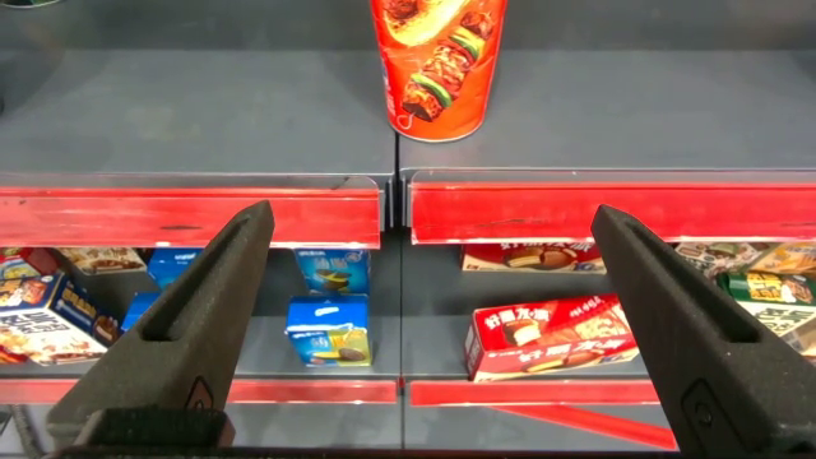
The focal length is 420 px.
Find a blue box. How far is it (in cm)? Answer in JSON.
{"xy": [327, 320], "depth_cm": 45.4}
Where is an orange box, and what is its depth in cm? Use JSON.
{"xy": [437, 33], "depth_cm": 20.8}
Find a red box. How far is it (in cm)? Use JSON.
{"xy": [531, 338], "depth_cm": 46.3}
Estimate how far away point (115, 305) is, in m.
0.570
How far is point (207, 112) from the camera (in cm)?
28.8
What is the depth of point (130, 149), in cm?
26.7
